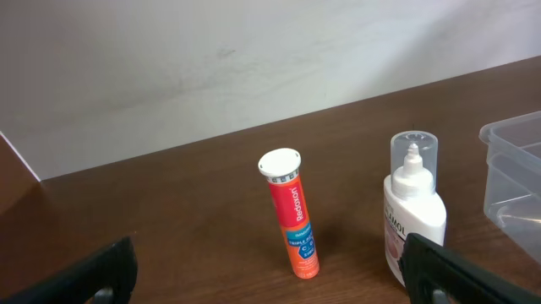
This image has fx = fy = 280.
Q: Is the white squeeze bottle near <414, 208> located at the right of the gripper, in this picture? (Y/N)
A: Y
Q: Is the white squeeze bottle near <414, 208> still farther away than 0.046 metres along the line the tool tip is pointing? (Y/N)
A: Y
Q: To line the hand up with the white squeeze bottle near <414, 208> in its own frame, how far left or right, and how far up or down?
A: right 0.105 metres, down 0.052 metres
